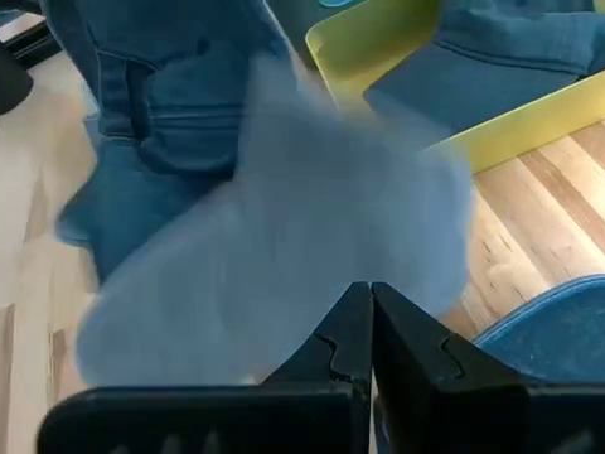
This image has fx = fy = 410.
From where the picture was taken, the surface at [548, 314] is about 0.219m away.
Of the surface at [455, 424] and the surface at [532, 290], the one with the larger depth is the surface at [532, 290].
Along the camera's viewing axis, the surface at [604, 262] is 0.260m out.
Measured from the camera, the surface at [553, 199] is 0.293m away.
Of the two, the surface at [376, 75] and the surface at [335, 399], the one nearest the camera is the surface at [335, 399].
In the real scene, the surface at [548, 314] and the surface at [604, 262] are separated by 0.082m, point to point.
